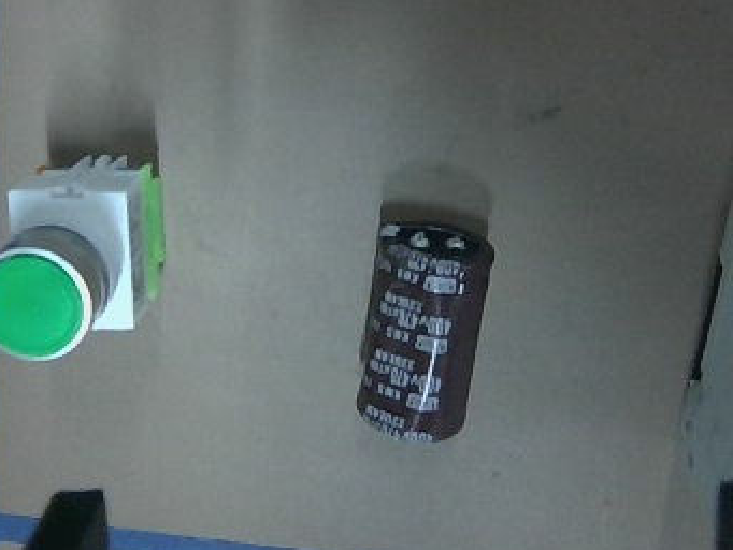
If I draw an arrow from the gripper to the green-capped push button at <31, 304>, does it point left or right? Return JSON.
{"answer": "left"}
If a printed copy of the photo were rotated by 180 degrees twice, where would the green-capped push button at <31, 304> be, right or left? Return JSON.
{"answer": "left"}
